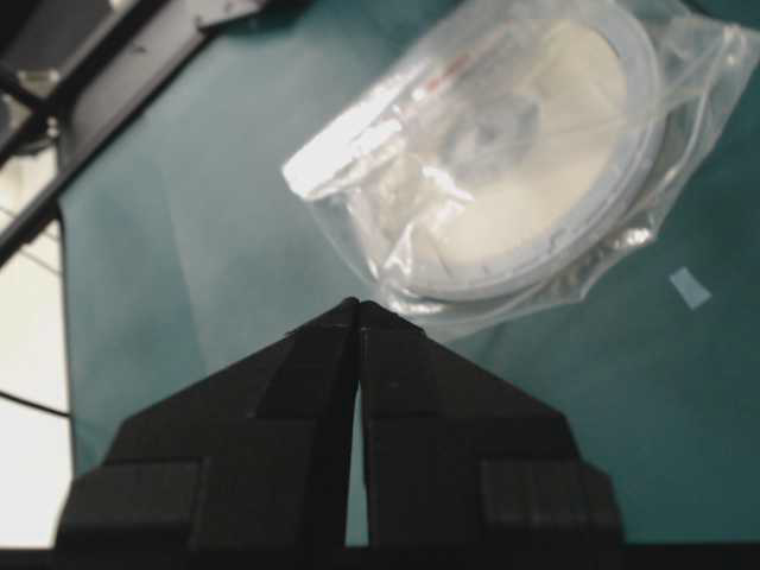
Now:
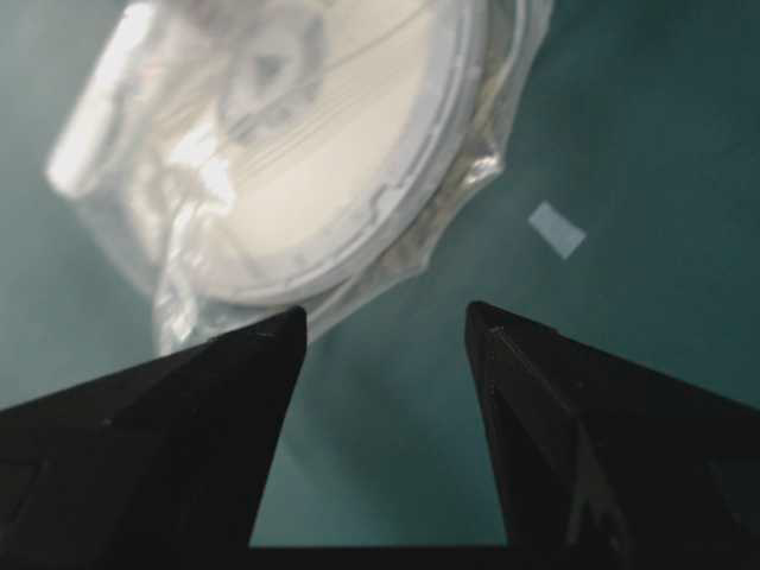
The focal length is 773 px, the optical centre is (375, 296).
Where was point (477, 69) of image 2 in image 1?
[650, 163]
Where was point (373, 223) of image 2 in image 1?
[548, 254]
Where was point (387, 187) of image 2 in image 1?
[565, 230]
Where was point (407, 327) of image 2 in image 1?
[557, 335]
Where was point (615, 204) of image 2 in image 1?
[735, 275]
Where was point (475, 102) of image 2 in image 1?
[645, 187]
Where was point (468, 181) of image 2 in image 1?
[627, 241]
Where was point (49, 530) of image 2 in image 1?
on the gripper
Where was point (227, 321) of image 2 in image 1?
[414, 308]
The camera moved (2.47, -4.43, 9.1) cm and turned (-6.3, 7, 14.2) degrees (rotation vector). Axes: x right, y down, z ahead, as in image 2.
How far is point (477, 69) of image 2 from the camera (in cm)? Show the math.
In image 1: (650, 163)
Lens distortion: small
Corrected for the turn = (650, 163) rotated by (6.3, -7, -14.2) degrees = (504, 28)
Parallax in y = 28 - 69 = -41 px
Pixels from centre = 28 - 296 = -268 px
Depth = (focal length · move down - pixels from centre · move ahead) / parallax = (773 · (-4.43) - (-268) · 9.1) / (-41) = (-3424.39 - (-2438.8)) / (-41) = -985.59 / (-41) = 24.0 cm
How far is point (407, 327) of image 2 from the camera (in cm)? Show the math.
In image 1: (557, 335)
Lens distortion: small
Corrected for the turn = (557, 335) rotated by (6.3, -7, -14.2) degrees = (454, 217)
Parallax in y = 217 - 327 = -110 px
Pixels from centre = 217 - 296 = -79 px
Depth = (focal length · move down - pixels from centre · move ahead) / parallax = (773 · (-4.43) - (-79) · 9.1) / (-110) = (-3424.39 - (-718.9)) / (-110) = -2705.49 / (-110) = 24.6 cm
